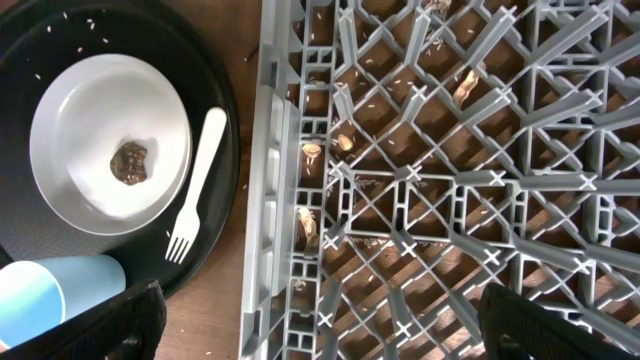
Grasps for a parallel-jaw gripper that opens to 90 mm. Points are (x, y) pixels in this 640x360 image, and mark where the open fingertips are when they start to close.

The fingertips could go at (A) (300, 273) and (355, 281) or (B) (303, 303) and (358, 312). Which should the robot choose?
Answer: B

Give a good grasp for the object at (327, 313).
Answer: [[327, 336], [331, 275]]

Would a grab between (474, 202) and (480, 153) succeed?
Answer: Yes

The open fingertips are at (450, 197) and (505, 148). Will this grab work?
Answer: Yes

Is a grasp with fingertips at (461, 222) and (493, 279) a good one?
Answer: Yes

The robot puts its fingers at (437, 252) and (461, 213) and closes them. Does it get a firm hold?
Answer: No

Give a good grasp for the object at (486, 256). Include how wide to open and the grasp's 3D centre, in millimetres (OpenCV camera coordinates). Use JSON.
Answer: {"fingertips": [[460, 265], [484, 225]], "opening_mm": 34, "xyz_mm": [115, 49, 240]}

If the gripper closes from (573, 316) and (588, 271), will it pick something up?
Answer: No

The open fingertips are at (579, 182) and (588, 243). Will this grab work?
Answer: No

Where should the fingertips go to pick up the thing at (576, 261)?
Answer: [[542, 275], [560, 232]]

